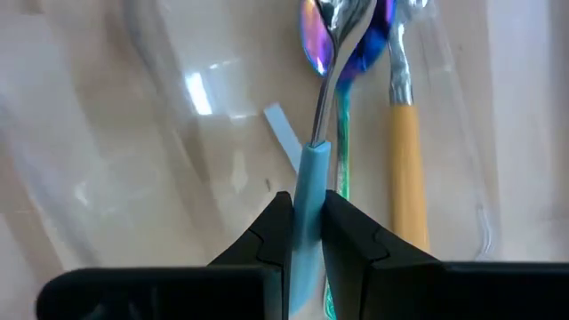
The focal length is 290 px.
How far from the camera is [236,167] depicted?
0.16 meters

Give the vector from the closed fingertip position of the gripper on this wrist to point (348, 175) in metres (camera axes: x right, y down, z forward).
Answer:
(0.026, -0.009, 0.054)

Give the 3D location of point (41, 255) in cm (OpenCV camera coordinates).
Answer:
(-14.2, 5.7, 16.9)

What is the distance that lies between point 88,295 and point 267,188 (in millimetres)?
130

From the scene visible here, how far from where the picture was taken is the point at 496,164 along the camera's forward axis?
0.17 m

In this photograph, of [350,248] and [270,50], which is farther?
[270,50]

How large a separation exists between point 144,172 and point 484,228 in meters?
0.20

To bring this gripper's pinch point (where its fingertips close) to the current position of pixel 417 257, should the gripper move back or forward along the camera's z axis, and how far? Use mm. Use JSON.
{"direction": "back", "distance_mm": 47}

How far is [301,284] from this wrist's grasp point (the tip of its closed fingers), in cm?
2.7

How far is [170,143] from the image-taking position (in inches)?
6.24

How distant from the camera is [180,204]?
166mm

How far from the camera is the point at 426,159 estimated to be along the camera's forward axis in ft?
0.54

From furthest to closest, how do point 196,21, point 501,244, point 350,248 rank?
point 501,244 > point 196,21 > point 350,248

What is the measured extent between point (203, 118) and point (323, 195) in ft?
0.29

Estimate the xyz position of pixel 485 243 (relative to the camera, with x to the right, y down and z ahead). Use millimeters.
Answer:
(126, 53, 178)

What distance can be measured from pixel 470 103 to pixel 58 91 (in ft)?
0.73

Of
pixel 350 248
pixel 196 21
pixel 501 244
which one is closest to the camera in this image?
pixel 350 248

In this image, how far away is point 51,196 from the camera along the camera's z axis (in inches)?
6.38

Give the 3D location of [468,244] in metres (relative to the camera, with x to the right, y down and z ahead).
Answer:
(0.115, 0.054, 0.178)

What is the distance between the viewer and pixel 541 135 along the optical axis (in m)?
0.17

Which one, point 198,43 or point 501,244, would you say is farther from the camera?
point 501,244

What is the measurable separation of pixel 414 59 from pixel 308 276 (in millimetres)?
124

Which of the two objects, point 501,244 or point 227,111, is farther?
point 501,244

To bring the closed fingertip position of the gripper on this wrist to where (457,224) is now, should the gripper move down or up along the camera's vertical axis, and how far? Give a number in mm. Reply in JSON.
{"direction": "down", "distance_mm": 22}

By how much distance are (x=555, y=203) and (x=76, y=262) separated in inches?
11.42

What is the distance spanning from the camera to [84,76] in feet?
0.49

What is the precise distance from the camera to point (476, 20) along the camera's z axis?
151 millimetres
